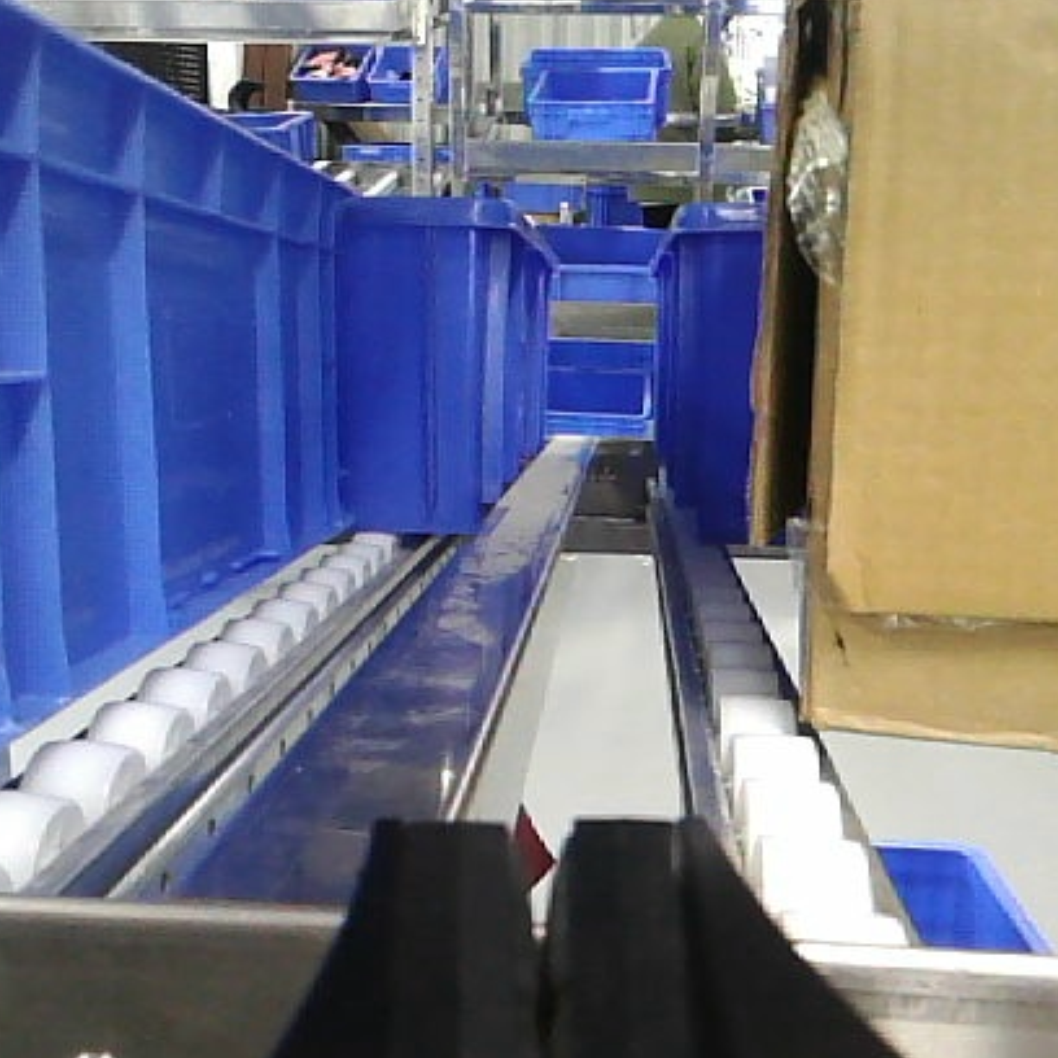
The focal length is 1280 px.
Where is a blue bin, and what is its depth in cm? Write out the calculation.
Pixel: (444, 307)
Edge pixels: (446, 200), (446, 532)
Span in the image = 532 - 200 = 332 px
Physical span ≈ 16.7 cm
Distance from the camera = focal length × physical span / span in the image = 1280 × 16.7 / 332 = 64.4 cm
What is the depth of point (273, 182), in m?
0.492
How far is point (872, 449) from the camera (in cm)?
32.1
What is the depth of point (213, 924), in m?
0.180
